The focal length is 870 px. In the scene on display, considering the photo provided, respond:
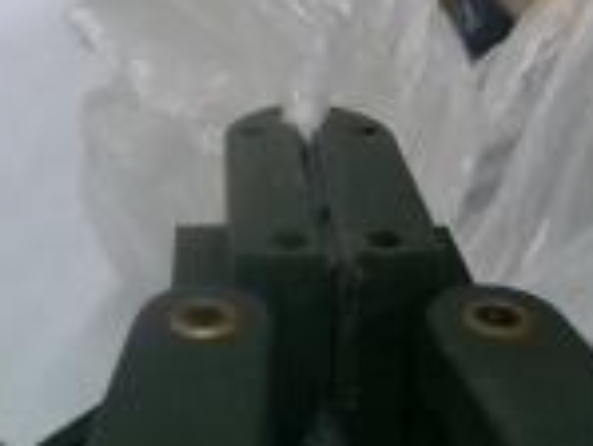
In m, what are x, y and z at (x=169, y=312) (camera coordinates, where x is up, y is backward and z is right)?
(-0.007, -0.073, -0.011)

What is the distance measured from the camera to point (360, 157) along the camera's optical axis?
98 millimetres

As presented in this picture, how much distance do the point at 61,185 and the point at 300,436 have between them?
0.230m

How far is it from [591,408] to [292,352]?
27 mm

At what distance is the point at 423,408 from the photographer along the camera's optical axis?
0.256ft

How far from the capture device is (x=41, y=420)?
0.236m

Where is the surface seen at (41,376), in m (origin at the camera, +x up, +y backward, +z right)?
(-0.043, -0.244, -0.072)

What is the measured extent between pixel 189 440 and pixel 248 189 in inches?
1.44

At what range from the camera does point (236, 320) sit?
7.3 cm

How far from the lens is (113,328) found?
0.259m

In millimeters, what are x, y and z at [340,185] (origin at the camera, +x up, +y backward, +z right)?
(4, -91, 4)

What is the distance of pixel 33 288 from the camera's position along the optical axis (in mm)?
264

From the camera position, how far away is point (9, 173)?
296 millimetres

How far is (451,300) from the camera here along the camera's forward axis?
77mm

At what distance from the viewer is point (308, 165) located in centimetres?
10.1
